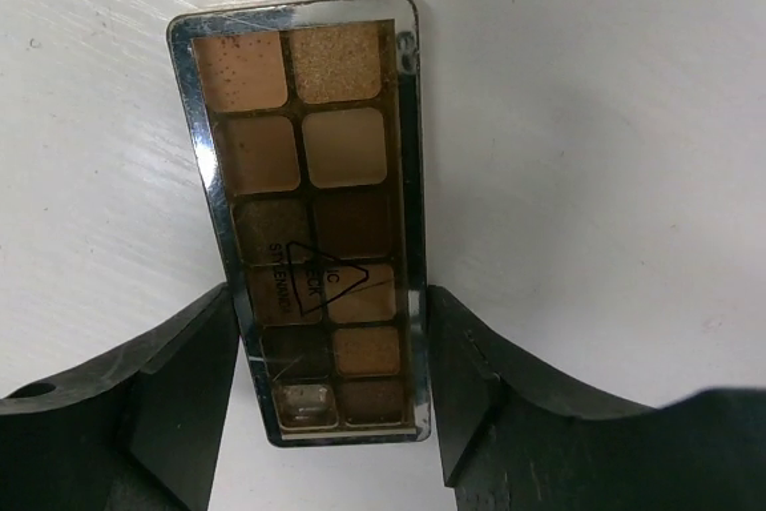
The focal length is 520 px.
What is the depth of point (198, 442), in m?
0.11
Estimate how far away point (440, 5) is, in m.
0.11
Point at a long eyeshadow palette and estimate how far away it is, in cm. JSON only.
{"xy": [301, 95], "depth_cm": 11.7}
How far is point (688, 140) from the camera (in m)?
0.13
